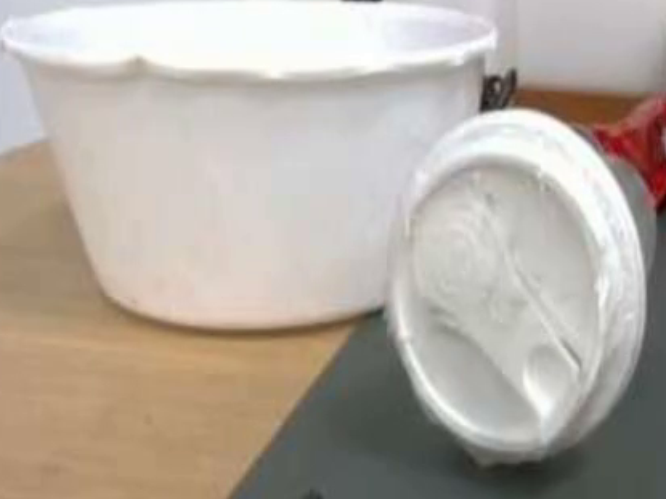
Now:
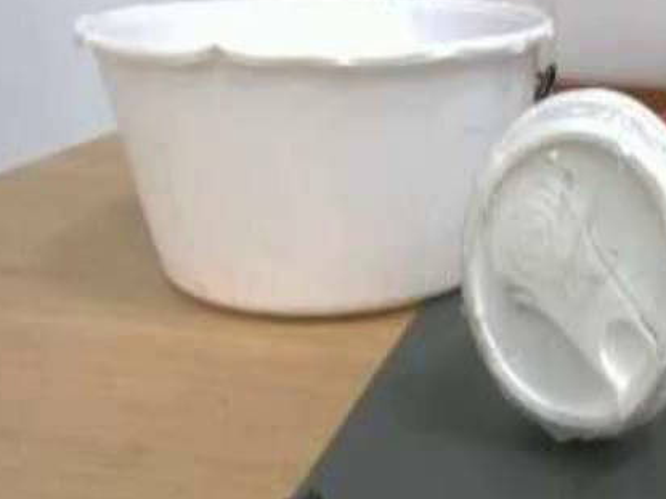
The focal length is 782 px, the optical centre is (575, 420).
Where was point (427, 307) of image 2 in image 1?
[366, 321]
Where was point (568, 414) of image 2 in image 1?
[493, 438]
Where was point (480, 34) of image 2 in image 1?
[418, 47]
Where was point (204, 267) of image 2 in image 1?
[135, 279]
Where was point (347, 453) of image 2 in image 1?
[270, 475]
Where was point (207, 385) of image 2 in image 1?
[133, 403]
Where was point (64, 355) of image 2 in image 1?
out of view
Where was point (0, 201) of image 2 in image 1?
out of view
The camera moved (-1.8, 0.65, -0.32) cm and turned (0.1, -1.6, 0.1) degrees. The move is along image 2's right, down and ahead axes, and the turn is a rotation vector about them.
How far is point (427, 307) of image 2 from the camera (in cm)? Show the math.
Same point in image 1: (366, 321)
Lens distortion: small, but non-square pixels can throw off triangulation
Depth ≈ 37.9 cm
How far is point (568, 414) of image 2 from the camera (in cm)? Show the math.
Same point in image 1: (493, 438)
Lens distortion: small
Without the rotation = (493, 438) rotated by (-0.1, 1.6, -0.1) degrees = (515, 439)
Disparity in x = 515 - 568 = -53 px
Pixels from centre = 515 - 575 = -60 px
Depth = (focal length · move right - pixels from centre · move ahead) / disparity = (782 · (-1.8) - (-60) · (-0.32)) / (-53) = (-1407.6 - 19.2) / (-53) = -1426.8 / (-53) = 26.9 cm
